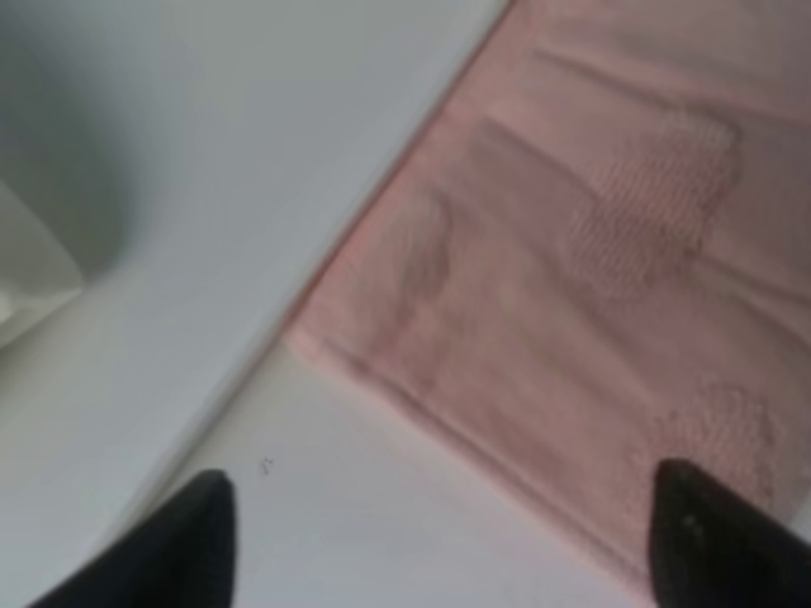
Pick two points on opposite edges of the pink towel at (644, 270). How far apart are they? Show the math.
True size ≈ 13.1 cm
Edge pixels: (498, 478), (787, 70)
Size in pixels = √((787 − 498)² + (478 − 70)²) = 500 px
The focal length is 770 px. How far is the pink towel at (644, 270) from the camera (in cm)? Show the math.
Distance = focal length × true size / size in pixels = 770 × 13.1 / 500 = 20.2 cm
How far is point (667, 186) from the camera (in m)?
0.205
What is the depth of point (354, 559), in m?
0.205
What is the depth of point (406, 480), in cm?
20.6
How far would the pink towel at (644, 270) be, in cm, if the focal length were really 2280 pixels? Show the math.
Distance = focal length × true size / size in pixels = 2280 × 13.1 / 500 = 59.7 cm
